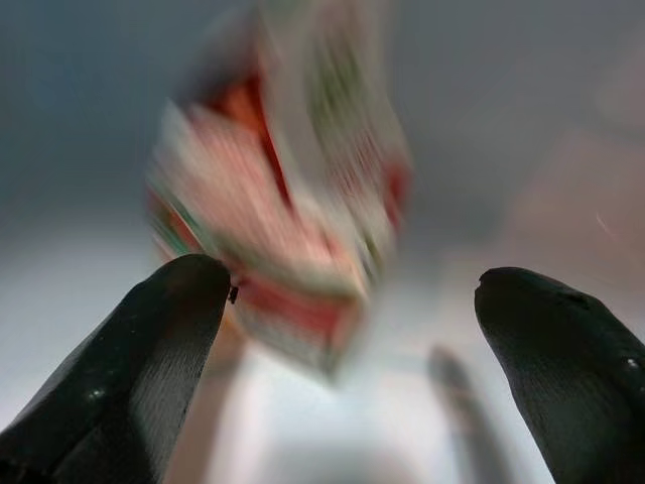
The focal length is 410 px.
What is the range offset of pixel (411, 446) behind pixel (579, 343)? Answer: 0.055 m
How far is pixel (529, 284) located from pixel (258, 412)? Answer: 0.085 m
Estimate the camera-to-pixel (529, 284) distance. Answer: 0.083 m
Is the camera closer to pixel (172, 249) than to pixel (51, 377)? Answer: no
